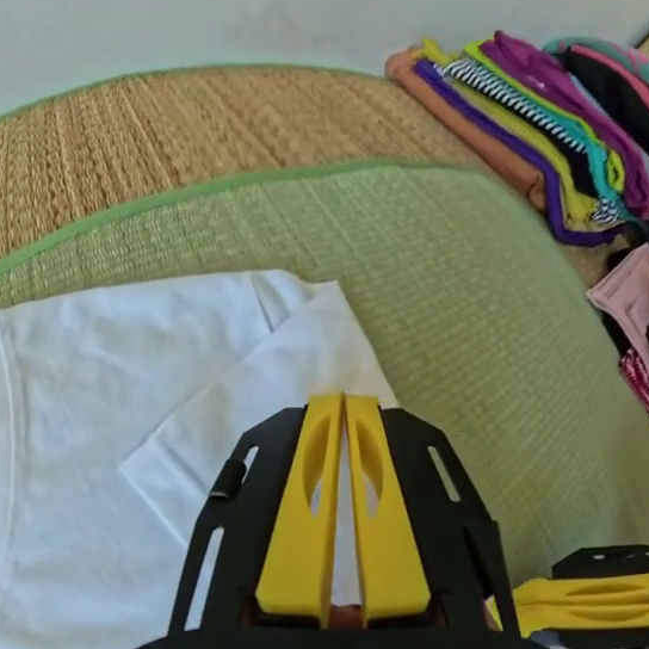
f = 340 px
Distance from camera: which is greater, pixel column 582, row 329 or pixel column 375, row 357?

pixel column 582, row 329

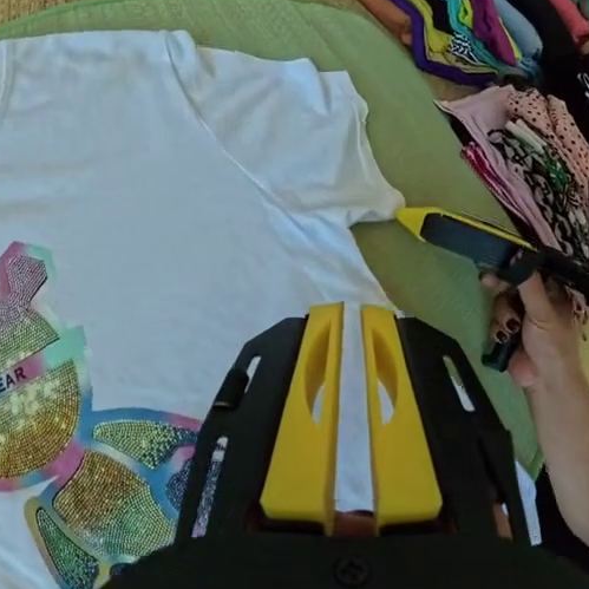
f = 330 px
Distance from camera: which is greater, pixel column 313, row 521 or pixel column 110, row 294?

pixel column 110, row 294

